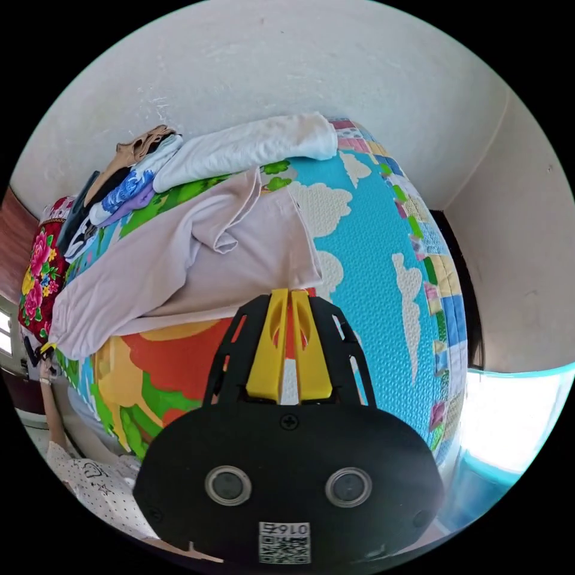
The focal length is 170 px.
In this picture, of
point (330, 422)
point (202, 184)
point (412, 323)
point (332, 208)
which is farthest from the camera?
point (202, 184)

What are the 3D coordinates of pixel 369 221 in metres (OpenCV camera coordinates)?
(0.151, -0.138, 0.286)

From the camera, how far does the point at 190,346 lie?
25.7 cm

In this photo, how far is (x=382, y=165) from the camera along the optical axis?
1.114 feet

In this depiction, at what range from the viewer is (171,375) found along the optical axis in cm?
24.4

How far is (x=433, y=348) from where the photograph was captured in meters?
0.20

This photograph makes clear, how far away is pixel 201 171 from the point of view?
36.6cm

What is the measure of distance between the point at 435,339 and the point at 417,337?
0.04 metres

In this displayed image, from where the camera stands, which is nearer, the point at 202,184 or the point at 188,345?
the point at 188,345

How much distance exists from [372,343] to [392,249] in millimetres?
168

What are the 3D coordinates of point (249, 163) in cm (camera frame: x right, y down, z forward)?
(-10.6, -33.6, 35.5)

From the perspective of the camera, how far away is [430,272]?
23.9 centimetres

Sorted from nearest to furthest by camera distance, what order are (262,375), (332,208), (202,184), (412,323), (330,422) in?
1. (330,422)
2. (262,375)
3. (412,323)
4. (332,208)
5. (202,184)

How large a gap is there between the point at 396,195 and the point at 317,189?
0.601 ft

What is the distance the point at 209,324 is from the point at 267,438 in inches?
10.11

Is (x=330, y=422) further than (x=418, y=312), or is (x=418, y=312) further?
(x=418, y=312)

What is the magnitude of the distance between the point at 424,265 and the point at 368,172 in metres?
0.27

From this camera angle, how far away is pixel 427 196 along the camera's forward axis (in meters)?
0.90

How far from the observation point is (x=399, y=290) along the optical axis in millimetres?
239

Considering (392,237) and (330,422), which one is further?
(392,237)

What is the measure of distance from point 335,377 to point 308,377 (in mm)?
11

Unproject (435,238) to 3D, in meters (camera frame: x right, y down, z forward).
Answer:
(0.346, -0.130, 0.299)

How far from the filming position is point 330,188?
12.87 inches
